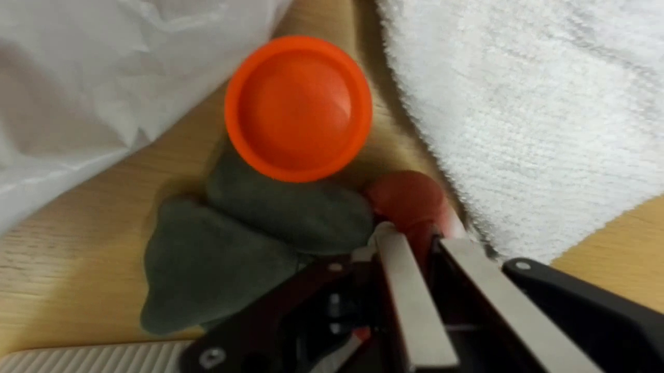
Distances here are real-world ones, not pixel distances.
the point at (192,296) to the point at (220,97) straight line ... 0.094 m
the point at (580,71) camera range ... 0.186 m
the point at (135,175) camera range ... 0.186 m
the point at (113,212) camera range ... 0.191 m
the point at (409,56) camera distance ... 0.175 m
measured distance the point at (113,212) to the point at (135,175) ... 0.023 m
